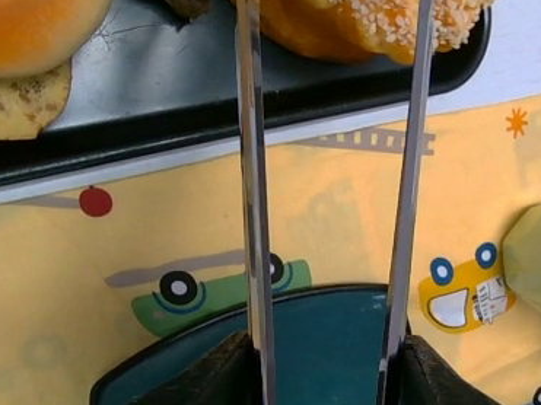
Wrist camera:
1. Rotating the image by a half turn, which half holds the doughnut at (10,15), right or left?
right
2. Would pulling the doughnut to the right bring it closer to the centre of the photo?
yes
